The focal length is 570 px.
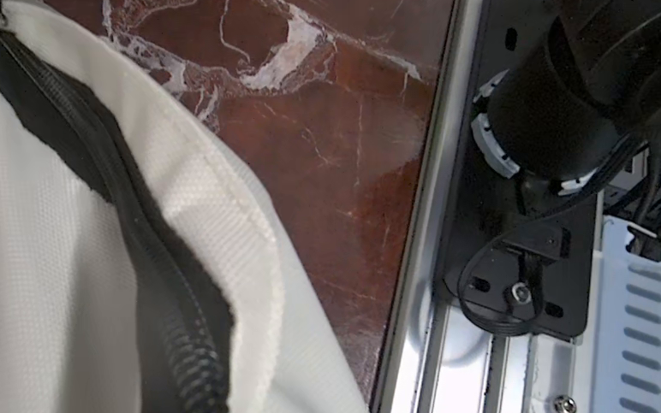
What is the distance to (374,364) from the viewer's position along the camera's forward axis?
29.0 centimetres

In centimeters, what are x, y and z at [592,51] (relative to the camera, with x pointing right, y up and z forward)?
(8.8, 5.1, 24.7)

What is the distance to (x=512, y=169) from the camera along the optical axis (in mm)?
334

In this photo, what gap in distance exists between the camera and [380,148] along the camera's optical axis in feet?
1.12

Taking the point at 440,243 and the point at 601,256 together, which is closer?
the point at 440,243

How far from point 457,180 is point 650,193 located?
0.347 feet

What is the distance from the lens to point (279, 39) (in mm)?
354

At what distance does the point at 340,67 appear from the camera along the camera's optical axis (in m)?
0.36

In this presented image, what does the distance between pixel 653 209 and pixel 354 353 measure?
18.3cm

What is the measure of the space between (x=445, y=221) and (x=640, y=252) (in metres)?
0.10

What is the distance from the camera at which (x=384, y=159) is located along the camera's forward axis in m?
0.34

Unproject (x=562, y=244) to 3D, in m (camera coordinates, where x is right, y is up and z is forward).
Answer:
(0.109, -0.020, 0.333)

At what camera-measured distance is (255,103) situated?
33.2 centimetres

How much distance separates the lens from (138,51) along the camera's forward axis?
325 millimetres

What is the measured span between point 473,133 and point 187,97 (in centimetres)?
15.5

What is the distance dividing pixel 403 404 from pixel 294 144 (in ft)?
0.45

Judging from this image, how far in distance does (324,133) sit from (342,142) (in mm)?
11

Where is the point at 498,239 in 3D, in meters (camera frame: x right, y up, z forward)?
(0.078, -0.017, 0.320)

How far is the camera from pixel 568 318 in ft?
1.04
